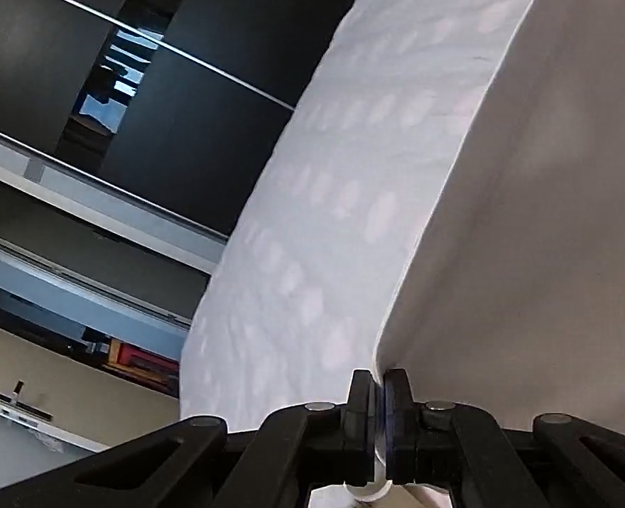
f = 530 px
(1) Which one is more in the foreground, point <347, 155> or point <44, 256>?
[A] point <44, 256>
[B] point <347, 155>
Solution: B
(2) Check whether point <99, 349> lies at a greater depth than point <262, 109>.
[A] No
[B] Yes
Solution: B
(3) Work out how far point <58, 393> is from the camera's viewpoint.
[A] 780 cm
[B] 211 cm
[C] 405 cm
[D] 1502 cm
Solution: B
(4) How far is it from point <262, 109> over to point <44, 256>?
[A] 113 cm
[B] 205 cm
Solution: B
